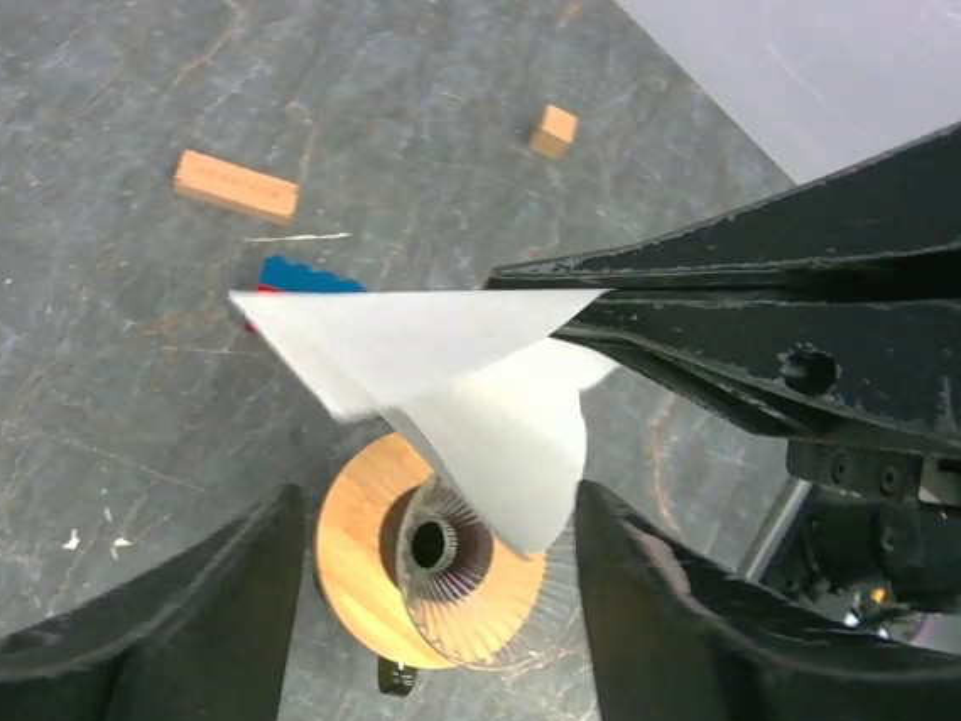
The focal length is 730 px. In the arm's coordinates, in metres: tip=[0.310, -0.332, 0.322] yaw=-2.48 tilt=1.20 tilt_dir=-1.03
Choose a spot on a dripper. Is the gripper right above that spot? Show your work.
Dripper: pixel (458, 585)
Spot straight below the gripper: (288, 584)
Offset right in the image ≈ 0.077 m
Offset up in the image ≈ -0.004 m
Image right, in the arm's axes = (cos(yaw), sin(yaw)) = (cos(-2.48), sin(-2.48)) = (-0.789, -0.614)
Image up, in the arm's axes = (-sin(yaw), cos(yaw)) = (0.614, -0.789)
Move = offset right × image right + offset up × image up = 0.077 × (-0.789, -0.614) + (-0.004) × (0.614, -0.789) = (-0.063, -0.044) m
New position = tip + move = (0.310, -0.332) + (-0.063, -0.044) = (0.247, -0.376) m
Length of the move = √((-0.063)² + (-0.044)²) = 0.077 m
Lined up (within 0.02 m)? 0.077 ≥ 0.02, so no
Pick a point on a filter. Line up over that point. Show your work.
Filter: pixel (446, 365)
Spot straight below the gripper: (288, 584)
Offset right in the image ≈ -0.003 m
Offset up in the image ≈ 0.022 m
Image right, in the arm's axes = (cos(yaw), sin(yaw)) = (cos(-2.48), sin(-2.48)) = (-0.789, -0.614)
Image up, in the arm's axes = (-sin(yaw), cos(yaw)) = (0.614, -0.789)
Move = offset right × image right + offset up × image up = -0.003 × (-0.789, -0.614) + 0.022 × (0.614, -0.789) = (0.016, -0.016) m
New position = tip + move = (0.310, -0.332) + (0.016, -0.016) = (0.326, -0.348) m
Length of the move = √(0.016² + (-0.016)²) = 0.023 m
Lined up already (within 0.02 m)? 0.023 ≥ 0.02, so no
